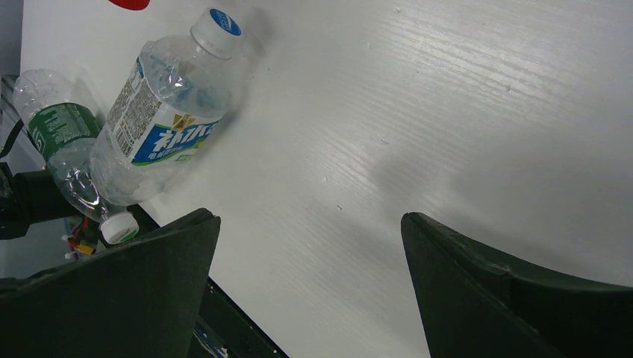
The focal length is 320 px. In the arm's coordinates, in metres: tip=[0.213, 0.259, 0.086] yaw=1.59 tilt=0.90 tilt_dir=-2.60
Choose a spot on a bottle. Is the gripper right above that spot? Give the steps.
Bottle: pixel (170, 107)
Going straight down, the gripper lands at: (372, 192)
Offset right in the image ≈ -0.129 m
Offset up in the image ≈ 0.056 m
Image right, in the arm's axes = (cos(yaw), sin(yaw)) = (cos(1.59), sin(1.59)) = (-0.019, 1.000)
Image up, in the arm's axes = (-sin(yaw), cos(yaw)) = (-1.000, -0.019)
Move = offset right × image right + offset up × image up = -0.129 × (-0.019, 1.000) + 0.056 × (-1.000, -0.019) = (-0.054, -0.130) m
New position = tip + move = (0.213, 0.259) + (-0.054, -0.130) = (0.159, 0.129) m
Distance to move = √((-0.054)² + (-0.130)²) = 0.141 m
Lined up (within 0.02 m)? 0.141 ≥ 0.02, so no
